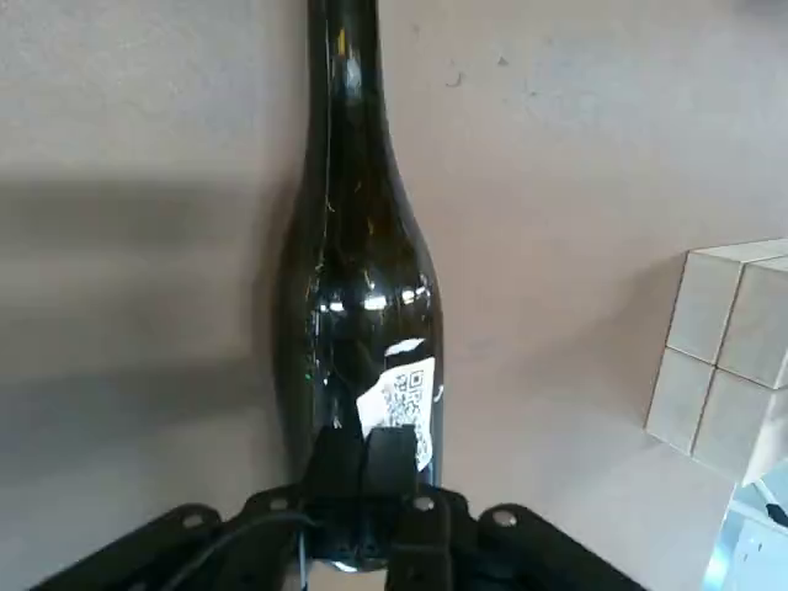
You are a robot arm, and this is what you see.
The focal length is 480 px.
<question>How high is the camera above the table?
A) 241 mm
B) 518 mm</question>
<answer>A)</answer>
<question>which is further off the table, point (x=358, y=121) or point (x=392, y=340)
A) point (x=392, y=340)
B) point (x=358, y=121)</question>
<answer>A)</answer>
